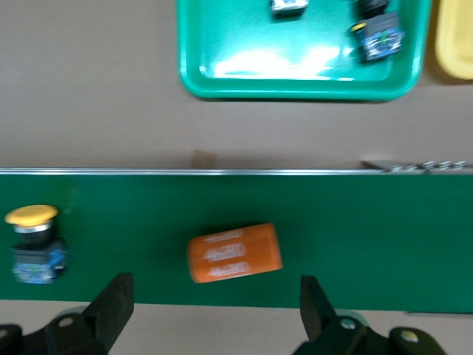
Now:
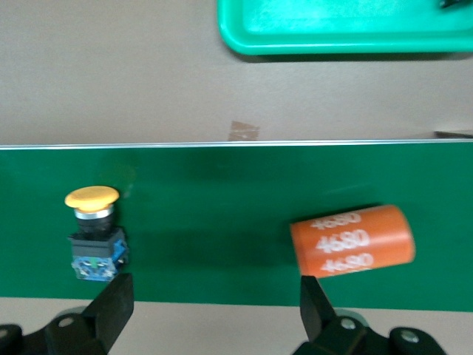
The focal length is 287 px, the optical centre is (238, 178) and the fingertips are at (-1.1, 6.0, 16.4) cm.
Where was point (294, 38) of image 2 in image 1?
[244, 84]
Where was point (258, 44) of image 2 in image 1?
[213, 88]
